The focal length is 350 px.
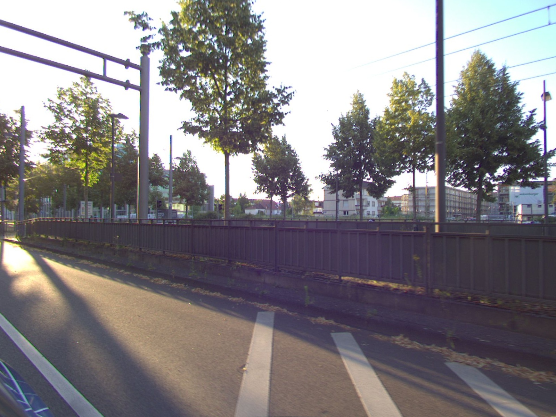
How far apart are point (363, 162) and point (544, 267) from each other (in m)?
27.3

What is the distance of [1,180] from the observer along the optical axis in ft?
93.6

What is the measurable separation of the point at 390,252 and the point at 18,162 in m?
33.8

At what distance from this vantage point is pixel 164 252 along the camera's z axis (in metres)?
9.35

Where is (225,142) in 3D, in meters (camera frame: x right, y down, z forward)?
(-1.17, -1.43, 7.76)

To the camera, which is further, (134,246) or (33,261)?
(33,261)

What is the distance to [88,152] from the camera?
14.6m

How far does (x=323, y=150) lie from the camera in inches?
1138

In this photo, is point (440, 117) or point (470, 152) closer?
point (440, 117)

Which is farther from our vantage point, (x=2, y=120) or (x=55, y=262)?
(x=2, y=120)

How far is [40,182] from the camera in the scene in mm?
55654

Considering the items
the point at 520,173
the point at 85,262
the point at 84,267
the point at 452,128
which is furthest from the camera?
the point at 520,173

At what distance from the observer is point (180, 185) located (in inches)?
2030

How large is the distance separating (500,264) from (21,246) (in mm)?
20363

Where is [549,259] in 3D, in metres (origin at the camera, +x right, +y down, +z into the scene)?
(2.95, 0.53, 3.67)

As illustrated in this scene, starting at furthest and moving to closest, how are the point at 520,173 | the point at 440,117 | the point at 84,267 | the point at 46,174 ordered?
the point at 46,174 > the point at 520,173 > the point at 84,267 > the point at 440,117

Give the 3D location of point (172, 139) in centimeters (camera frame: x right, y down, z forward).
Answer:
(-981, -627, 3260)

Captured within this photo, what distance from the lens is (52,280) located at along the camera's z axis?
825cm

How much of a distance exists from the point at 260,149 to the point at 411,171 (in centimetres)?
1088

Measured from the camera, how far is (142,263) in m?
9.78

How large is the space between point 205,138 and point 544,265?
7.23 metres

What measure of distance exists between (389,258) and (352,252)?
2.04 ft

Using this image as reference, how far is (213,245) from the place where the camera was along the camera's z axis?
25.6ft
